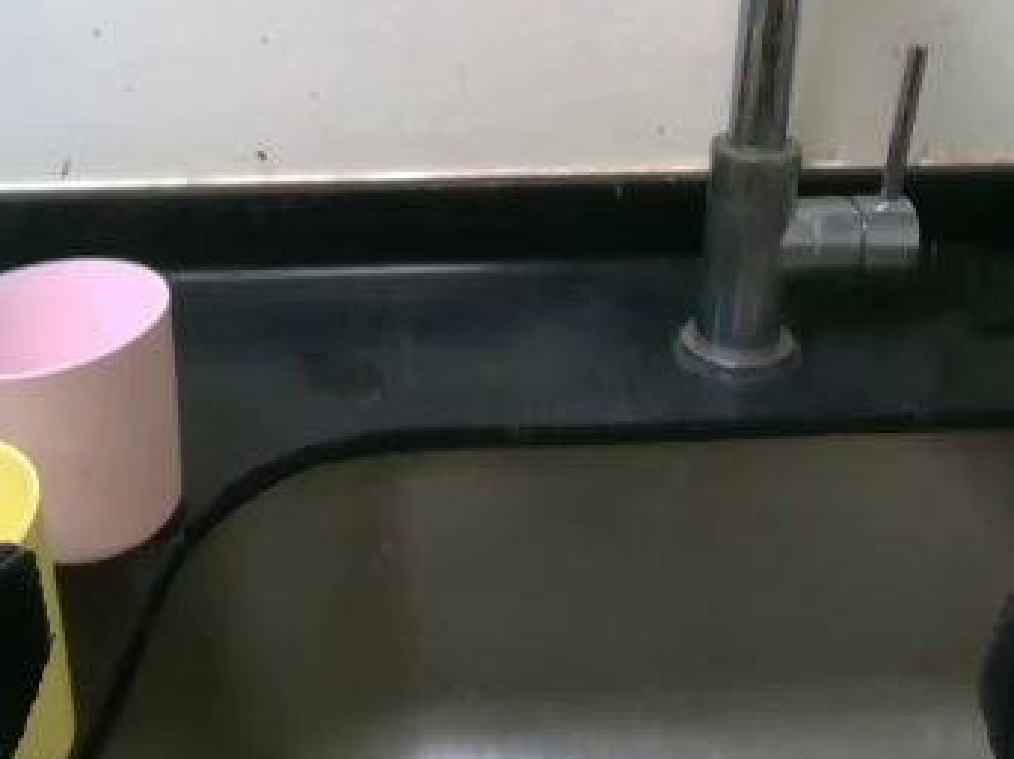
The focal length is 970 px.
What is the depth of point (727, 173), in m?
0.377
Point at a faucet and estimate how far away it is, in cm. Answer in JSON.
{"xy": [772, 235], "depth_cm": 38.5}
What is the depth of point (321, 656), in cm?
39.2
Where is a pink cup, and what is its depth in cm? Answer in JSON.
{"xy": [60, 315], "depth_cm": 34.0}
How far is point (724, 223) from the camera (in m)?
0.386
